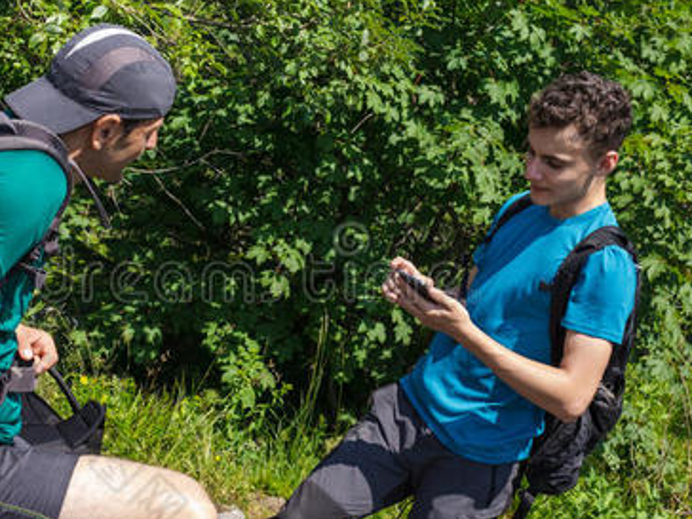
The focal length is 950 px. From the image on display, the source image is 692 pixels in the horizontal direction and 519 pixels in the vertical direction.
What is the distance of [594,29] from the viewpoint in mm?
5792

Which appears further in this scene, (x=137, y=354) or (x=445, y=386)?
(x=137, y=354)

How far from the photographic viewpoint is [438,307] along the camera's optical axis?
2.77 metres

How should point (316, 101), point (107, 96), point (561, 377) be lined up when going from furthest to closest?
point (316, 101), point (561, 377), point (107, 96)

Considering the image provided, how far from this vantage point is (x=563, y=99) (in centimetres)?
287

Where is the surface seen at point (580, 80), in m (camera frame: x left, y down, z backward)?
(-0.70, -0.53, -2.91)

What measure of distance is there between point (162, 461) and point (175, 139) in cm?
227

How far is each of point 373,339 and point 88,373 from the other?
184 centimetres

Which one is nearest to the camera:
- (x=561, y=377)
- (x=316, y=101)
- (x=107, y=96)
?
(x=107, y=96)

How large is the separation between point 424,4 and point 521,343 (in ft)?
10.3

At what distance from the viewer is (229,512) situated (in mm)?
4353

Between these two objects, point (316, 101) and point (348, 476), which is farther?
point (316, 101)

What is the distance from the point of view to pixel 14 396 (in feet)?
6.88

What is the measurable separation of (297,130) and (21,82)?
1.66m

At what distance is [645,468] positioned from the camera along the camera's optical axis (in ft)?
19.8

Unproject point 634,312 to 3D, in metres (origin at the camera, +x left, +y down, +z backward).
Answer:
(-0.83, 0.15, -2.84)

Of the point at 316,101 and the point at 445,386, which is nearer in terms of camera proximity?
the point at 445,386

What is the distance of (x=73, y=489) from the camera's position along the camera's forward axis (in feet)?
6.01

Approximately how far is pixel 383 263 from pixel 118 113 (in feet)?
13.3

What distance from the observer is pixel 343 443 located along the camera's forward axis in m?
2.99

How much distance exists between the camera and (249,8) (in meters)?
5.68

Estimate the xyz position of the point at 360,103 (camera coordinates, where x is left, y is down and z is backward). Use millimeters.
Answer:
(-78, -883, -5399)

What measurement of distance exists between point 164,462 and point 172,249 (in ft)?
7.14
